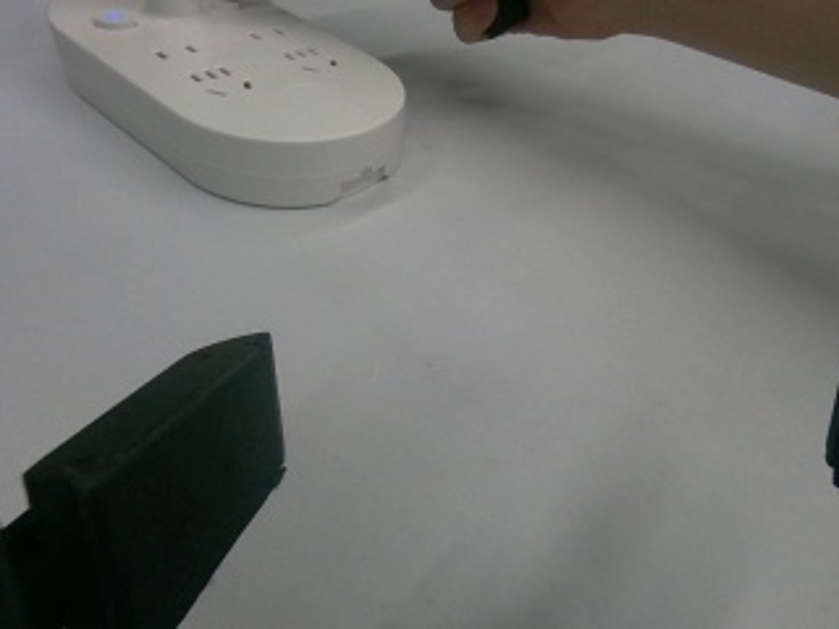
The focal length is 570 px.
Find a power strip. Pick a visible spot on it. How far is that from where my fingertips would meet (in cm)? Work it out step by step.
Where the fingertips would meet: pixel (549, 352), depth ~ 11.4 cm
Power strip: pixel (255, 100), depth ~ 22.0 cm
Ahead = object depth - fingertip depth = 22.0 - 11.4 = 10.6 cm
Right of the fingertips ~ -10.5 cm
Down from the fingertips ~ -9.1 cm
Total distance = sqrt(ahead**2 + right**2 + down**2) = sqrt(10.6**2 + (-10.5)**2 + (-9.1)**2) = 17.5 cm
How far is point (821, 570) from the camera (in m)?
0.160
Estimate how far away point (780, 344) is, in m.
0.224
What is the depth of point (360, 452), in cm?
15.9
